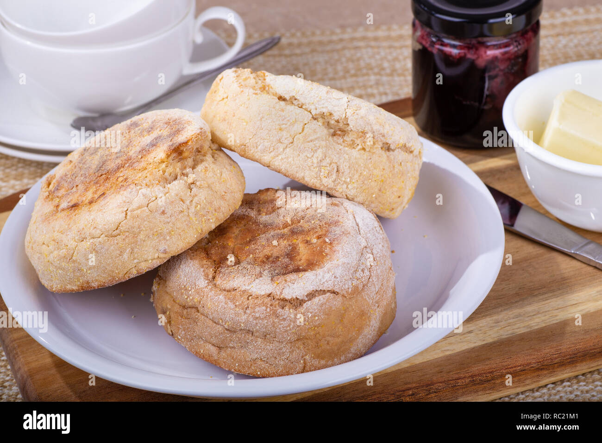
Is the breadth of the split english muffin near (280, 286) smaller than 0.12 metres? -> yes
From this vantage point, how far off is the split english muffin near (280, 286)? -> Seen from the camera, the split english muffin near (280, 286) lies at a depth of 0.335 metres.
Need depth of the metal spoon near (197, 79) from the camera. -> The metal spoon near (197, 79) appears at a camera distance of 0.495 metres.
